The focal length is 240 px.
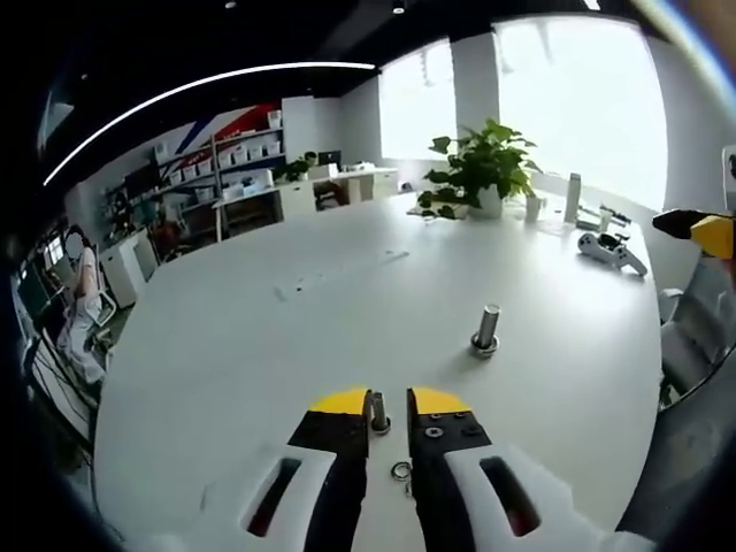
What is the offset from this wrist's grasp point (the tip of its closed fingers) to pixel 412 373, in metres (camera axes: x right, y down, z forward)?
(0.035, 0.060, 0.148)

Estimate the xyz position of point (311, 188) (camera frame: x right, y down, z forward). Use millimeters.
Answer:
(-883, -1107, 2682)

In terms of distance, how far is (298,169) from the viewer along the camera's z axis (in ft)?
9.439

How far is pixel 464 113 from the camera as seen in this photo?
7.469ft

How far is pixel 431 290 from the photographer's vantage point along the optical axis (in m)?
0.428

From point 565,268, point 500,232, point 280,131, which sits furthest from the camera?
point 280,131

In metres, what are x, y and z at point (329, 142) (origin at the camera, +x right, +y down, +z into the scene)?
(-1.122, -2.813, 4.289)

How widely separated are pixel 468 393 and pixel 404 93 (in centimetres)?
408.8

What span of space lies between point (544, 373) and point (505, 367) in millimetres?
56

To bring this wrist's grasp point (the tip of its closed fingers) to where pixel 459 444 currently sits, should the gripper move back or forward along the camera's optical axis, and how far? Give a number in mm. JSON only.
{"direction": "back", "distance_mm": 58}

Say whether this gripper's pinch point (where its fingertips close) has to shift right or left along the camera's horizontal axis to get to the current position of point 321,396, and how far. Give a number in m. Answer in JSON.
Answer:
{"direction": "left", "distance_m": 0.069}

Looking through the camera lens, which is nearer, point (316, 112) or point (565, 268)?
point (565, 268)

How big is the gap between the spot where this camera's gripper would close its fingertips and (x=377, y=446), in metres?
0.127

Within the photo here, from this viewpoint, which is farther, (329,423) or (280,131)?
(280,131)

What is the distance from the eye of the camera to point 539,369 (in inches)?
9.74

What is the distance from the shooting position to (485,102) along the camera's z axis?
1.986 meters

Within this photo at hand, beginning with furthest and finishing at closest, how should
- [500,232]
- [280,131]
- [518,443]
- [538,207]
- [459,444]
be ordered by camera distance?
[280,131]
[538,207]
[500,232]
[518,443]
[459,444]

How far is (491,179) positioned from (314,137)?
14.888 ft

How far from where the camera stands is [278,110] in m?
3.456

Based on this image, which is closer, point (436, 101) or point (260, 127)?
point (436, 101)

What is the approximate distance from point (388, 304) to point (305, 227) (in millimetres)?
589

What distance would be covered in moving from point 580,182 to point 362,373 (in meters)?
1.124

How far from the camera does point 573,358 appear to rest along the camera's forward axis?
25.0 centimetres

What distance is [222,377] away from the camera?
0.846 ft

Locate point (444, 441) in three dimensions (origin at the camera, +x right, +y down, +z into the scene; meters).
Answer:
(0.021, 0.056, 0.069)

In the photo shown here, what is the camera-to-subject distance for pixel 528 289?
16.08 inches

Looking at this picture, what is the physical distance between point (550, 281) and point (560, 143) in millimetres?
2128
